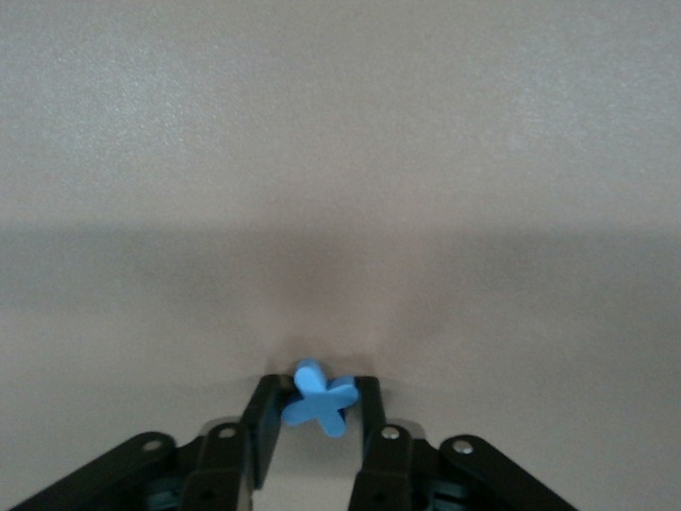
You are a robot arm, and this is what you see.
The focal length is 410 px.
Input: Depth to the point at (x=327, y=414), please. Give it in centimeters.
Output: Around 15.0 centimeters.
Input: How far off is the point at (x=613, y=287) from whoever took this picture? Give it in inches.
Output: Around 5.8 inches.
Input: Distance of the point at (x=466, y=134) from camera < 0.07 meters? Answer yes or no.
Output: No.
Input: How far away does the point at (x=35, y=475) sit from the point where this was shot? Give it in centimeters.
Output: Around 16.8 centimeters.
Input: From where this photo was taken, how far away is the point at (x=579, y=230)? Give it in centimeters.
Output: Around 14.3 centimeters.
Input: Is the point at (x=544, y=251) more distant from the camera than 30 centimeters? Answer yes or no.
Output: No.
